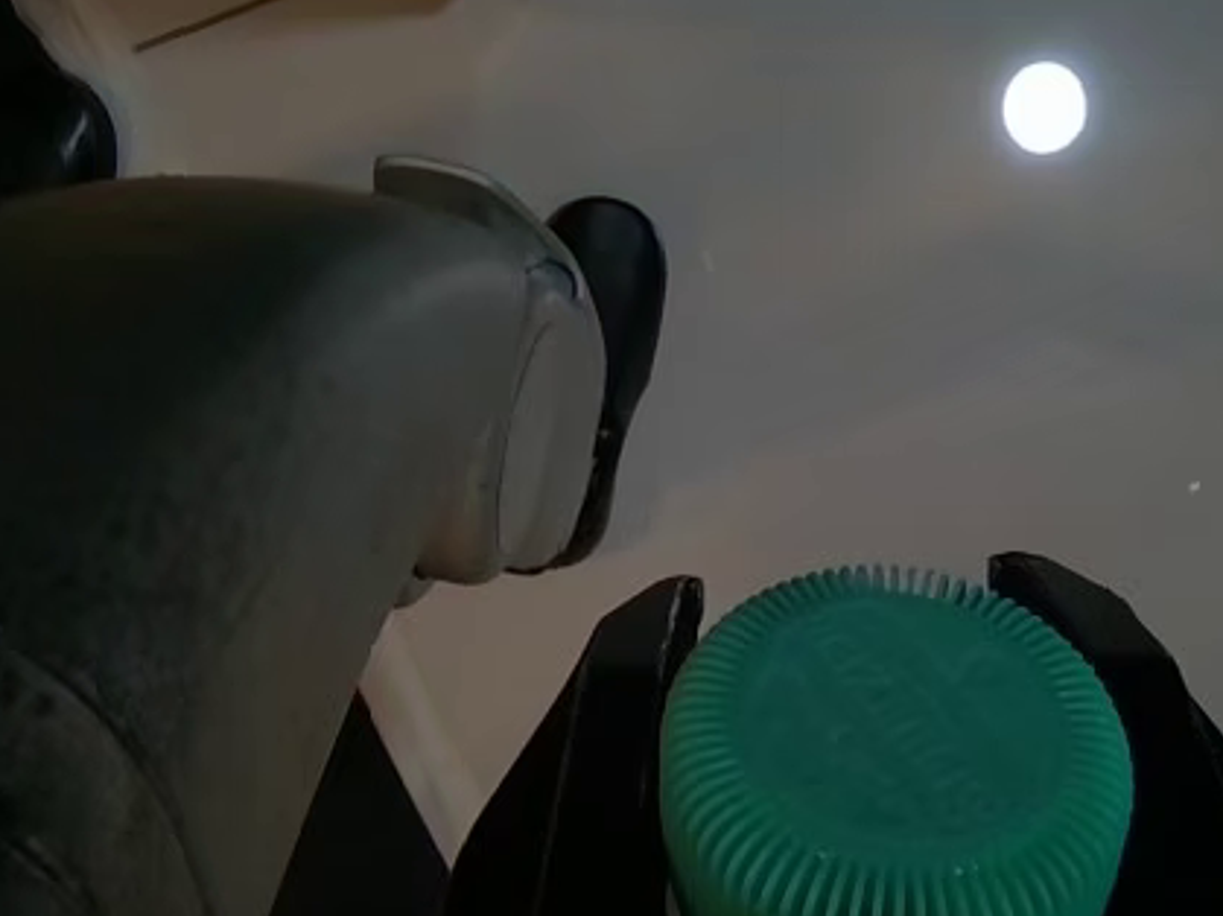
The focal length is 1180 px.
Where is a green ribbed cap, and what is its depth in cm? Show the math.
Location: (897, 774)
Endpoints: (664, 818), (1128, 818)
Apparent span = 1128 - 664 = 464 px
Physical span: about 2.6 cm
Distance from the camera = focal length * physical span / apparent span = 1180 * 2.6 / 464 = 6.6 cm
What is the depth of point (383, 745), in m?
0.64
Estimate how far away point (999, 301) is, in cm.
62.7
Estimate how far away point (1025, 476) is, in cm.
64.5
